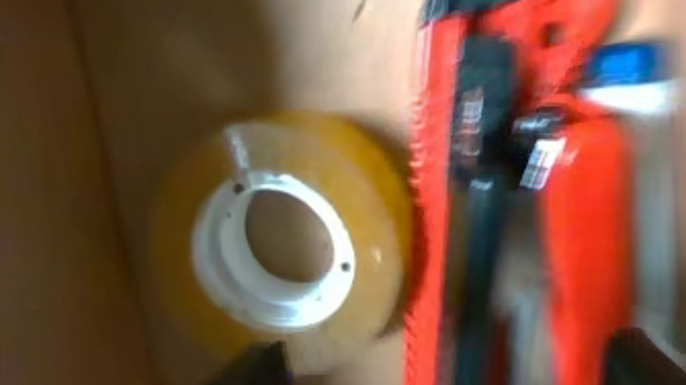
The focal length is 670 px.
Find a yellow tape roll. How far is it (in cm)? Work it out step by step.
Location: (297, 152)
Endpoints: (157, 209), (407, 265)
Span in pixels = sqrt((407 - 157)^2 + (265 - 209)^2) = 256 px
Physical span: about 6.0 cm
Distance = focal length * physical span / span in pixels = 670 * 6.0 / 256 = 15.7 cm
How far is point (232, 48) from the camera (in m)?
0.155
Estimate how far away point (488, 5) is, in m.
0.139
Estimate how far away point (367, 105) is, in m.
0.154
